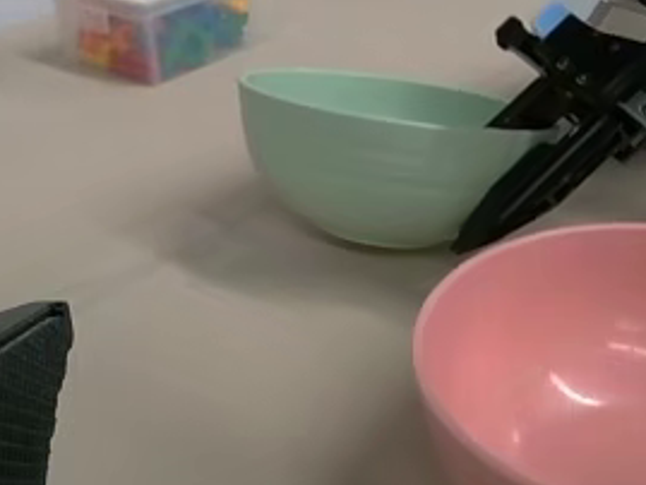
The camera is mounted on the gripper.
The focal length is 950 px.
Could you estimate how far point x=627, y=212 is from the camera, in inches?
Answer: Around 16 in.
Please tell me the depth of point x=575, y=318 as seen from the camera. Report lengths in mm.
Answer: I'd estimate 307 mm.
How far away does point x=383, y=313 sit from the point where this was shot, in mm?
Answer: About 355 mm from the camera.
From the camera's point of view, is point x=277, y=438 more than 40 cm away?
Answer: No
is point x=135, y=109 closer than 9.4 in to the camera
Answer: No
